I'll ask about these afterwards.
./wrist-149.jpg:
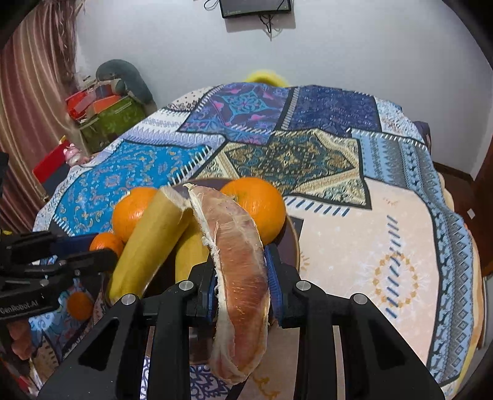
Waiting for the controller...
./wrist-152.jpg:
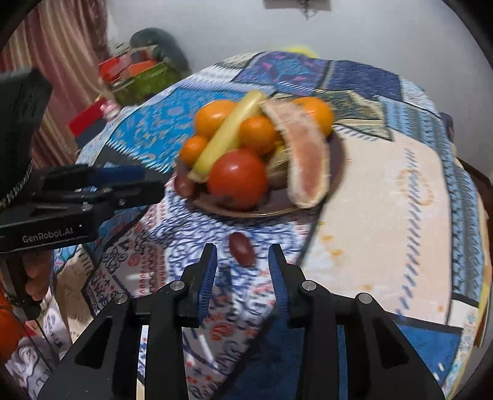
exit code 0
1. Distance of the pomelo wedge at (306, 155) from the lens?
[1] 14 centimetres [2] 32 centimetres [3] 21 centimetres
[1] 14 centimetres
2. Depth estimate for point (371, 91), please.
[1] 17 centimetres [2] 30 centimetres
[2] 30 centimetres
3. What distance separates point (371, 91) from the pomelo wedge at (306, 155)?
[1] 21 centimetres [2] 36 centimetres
[2] 36 centimetres
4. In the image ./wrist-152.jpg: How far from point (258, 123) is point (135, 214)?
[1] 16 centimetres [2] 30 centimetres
[1] 16 centimetres
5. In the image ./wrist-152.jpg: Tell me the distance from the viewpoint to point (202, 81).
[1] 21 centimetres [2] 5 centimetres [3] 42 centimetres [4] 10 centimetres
[3] 42 centimetres
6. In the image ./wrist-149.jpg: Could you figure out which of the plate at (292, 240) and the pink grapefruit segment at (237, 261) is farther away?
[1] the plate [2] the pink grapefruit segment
[1] the plate
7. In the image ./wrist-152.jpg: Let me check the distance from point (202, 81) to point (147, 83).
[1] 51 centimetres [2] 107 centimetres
[2] 107 centimetres
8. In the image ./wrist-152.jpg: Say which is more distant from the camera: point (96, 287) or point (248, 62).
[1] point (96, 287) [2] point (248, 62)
[2] point (248, 62)
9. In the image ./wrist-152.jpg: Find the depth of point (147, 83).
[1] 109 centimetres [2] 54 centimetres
[1] 109 centimetres
